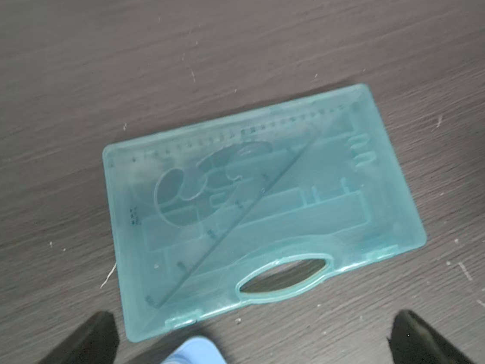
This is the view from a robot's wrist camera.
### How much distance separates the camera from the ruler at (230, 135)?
It's roughly 0.285 m from the lens.

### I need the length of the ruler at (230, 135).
About 0.277 m.

